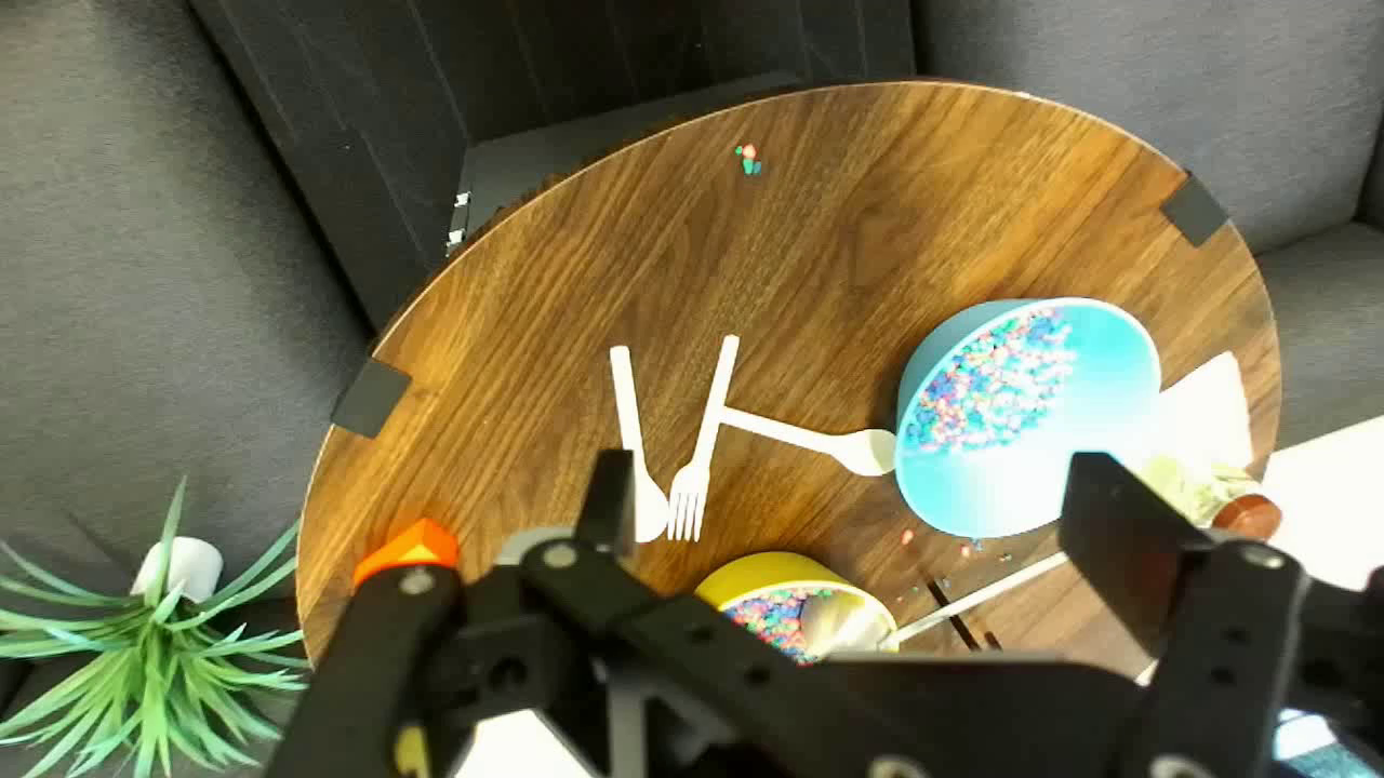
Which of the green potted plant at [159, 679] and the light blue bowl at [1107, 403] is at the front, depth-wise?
light blue bowl
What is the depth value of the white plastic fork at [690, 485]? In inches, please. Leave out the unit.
21.2
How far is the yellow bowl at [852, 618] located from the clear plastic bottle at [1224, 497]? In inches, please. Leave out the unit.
12.1
